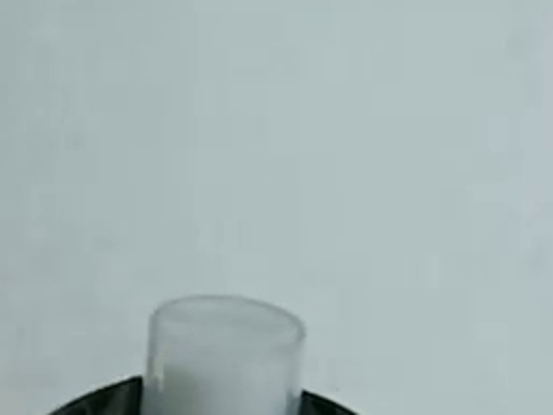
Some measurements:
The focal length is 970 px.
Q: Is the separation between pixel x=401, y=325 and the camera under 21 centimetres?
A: No
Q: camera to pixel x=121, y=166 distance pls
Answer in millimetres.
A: 370
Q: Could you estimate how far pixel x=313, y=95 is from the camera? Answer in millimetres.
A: 406
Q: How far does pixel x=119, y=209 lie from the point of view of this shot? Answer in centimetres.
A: 36.5
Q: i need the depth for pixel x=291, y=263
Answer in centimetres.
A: 37.9
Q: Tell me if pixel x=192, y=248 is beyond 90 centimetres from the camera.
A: No
